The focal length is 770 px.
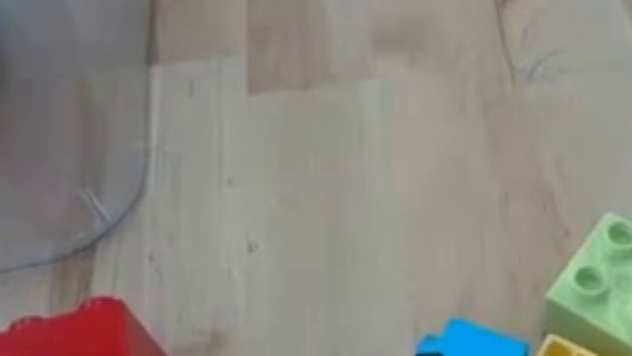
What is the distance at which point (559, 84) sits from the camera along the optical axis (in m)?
0.248

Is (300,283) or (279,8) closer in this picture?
(300,283)

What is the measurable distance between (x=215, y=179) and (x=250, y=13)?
76 millimetres

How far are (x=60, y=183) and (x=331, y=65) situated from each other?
0.305 feet

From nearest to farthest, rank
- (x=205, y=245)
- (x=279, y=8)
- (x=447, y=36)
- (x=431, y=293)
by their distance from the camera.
(x=431, y=293) < (x=205, y=245) < (x=447, y=36) < (x=279, y=8)

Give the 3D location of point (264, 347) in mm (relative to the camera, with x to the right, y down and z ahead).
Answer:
(-13, 45, 208)

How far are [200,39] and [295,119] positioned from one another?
0.054 m

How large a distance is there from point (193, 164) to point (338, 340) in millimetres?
79

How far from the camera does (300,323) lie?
0.211 m

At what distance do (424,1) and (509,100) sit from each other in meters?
0.058

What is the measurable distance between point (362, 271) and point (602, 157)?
8.2 centimetres

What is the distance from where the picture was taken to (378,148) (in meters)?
0.244

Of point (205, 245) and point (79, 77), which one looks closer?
point (205, 245)

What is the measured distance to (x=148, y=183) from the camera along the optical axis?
25.1 centimetres

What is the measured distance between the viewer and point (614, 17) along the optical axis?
0.863 ft

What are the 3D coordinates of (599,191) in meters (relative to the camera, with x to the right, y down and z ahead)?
(0.084, 0.003, 0.219)

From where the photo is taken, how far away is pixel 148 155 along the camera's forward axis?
0.259 m

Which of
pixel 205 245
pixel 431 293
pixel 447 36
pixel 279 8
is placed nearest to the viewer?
pixel 431 293

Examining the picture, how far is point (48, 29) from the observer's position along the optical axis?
30.5 cm

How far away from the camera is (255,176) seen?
246 millimetres

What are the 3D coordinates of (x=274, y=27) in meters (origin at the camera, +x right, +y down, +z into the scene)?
(-0.013, -0.053, 0.288)

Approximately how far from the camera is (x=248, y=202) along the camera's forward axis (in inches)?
9.45

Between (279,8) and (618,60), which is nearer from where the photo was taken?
(618,60)
